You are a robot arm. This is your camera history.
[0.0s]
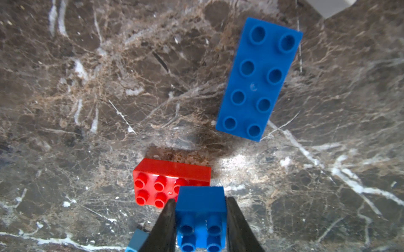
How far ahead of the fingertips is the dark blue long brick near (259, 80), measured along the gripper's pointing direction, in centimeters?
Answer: 2.5cm.
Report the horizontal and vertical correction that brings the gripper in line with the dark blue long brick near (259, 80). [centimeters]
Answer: Right by 3.4cm; up by 7.2cm.
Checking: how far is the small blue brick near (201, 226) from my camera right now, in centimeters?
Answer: 8.6cm.
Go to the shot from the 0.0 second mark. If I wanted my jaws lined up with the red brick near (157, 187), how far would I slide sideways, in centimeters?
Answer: Left by 3.7cm.
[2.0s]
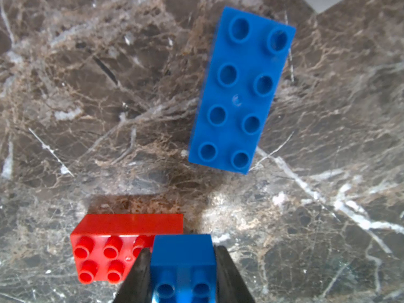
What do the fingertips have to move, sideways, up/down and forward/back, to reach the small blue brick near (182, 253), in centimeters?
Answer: Left by 0.1cm; up by 0.9cm; back by 0.5cm.
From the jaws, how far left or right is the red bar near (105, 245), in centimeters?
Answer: Left by 4.3cm.
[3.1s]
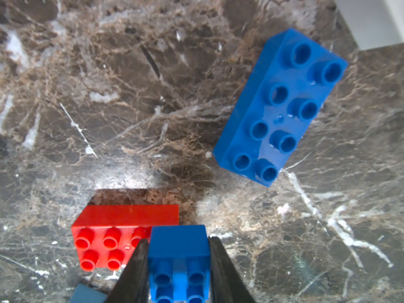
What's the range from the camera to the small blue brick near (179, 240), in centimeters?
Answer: 8.8cm.
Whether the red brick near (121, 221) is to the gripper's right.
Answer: No.
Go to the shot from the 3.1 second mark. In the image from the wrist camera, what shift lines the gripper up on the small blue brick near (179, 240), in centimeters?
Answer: Left by 0.1cm; up by 0.9cm.
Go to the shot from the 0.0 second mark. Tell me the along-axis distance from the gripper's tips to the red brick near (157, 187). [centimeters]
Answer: 1.9cm.
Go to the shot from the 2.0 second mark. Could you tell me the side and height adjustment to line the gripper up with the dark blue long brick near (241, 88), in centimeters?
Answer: Right by 2.5cm; up by 7.6cm.
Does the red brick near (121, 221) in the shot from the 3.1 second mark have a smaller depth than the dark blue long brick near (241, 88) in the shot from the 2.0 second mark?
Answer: No.
